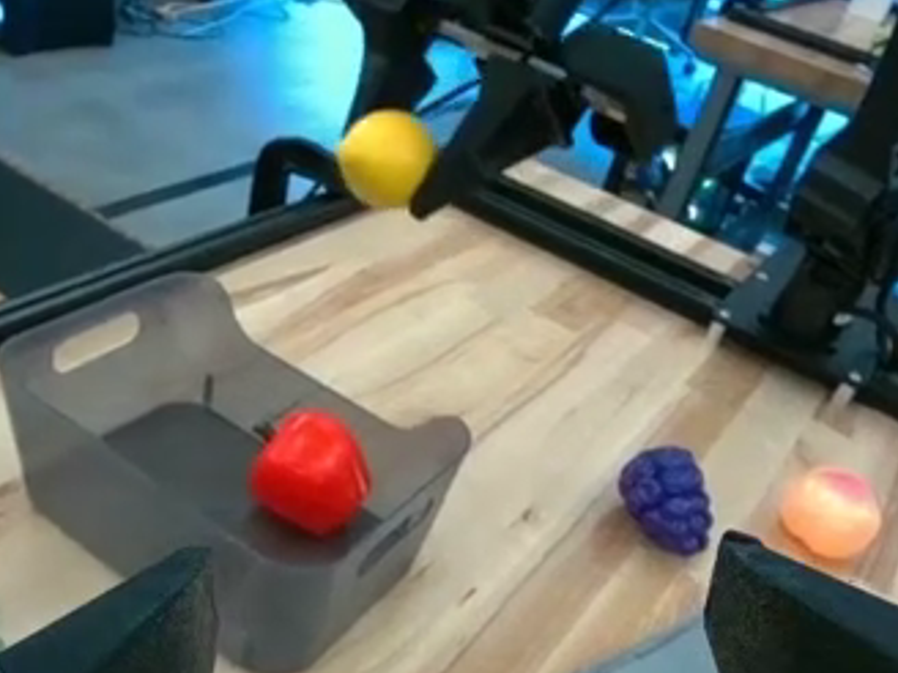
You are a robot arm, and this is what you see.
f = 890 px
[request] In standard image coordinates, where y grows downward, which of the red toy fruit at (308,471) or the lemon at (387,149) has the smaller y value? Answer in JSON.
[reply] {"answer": "the lemon"}
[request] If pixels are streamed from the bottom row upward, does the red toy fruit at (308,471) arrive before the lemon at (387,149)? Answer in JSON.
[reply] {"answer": "yes"}
